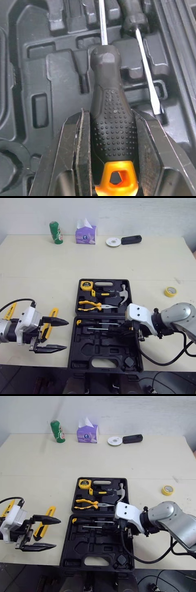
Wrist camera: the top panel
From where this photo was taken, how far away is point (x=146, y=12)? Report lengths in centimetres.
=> 14.0 centimetres from the camera.
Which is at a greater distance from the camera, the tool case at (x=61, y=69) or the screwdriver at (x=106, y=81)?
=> Farther: the tool case
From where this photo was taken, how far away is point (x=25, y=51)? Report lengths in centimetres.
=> Roughly 15.3 centimetres.
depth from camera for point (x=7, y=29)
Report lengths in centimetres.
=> About 14.9 centimetres from the camera.
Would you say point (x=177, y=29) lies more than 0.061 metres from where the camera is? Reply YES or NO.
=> YES
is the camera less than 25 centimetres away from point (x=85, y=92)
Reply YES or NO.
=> YES
